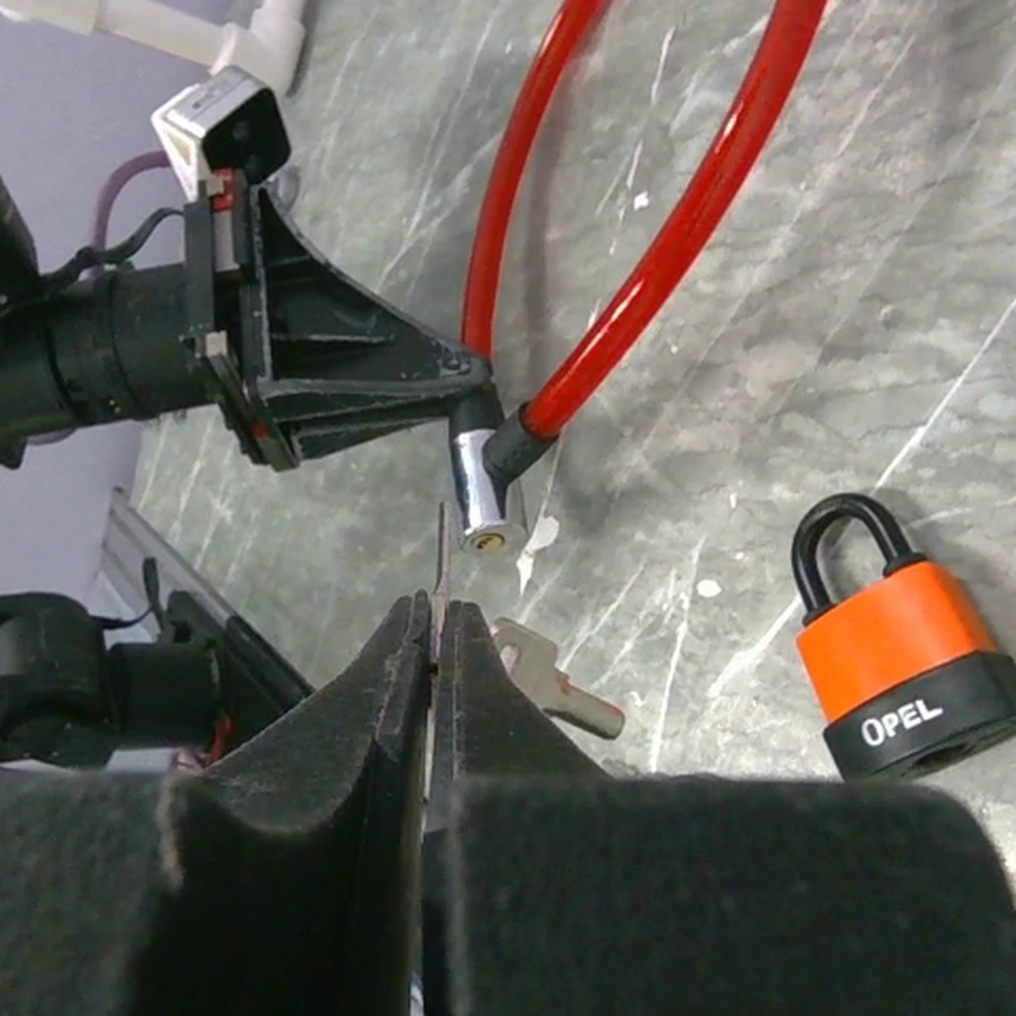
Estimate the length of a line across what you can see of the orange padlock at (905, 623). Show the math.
Real span: about 4.2 cm
Edges: (809, 672), (966, 593)
Span in the image = sqrt((966 - 809)^2 + (672 - 593)^2) = 176 px
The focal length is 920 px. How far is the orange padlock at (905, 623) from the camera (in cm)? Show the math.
Depth = focal length * real span / span in the image = 920 * 4.2 / 176 = 22.0 cm
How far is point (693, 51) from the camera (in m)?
0.32
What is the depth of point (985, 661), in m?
0.20
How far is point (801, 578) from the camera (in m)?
0.25
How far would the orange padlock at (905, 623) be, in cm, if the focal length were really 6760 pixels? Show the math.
Depth = focal length * real span / span in the image = 6760 * 4.2 / 176 = 161.3 cm
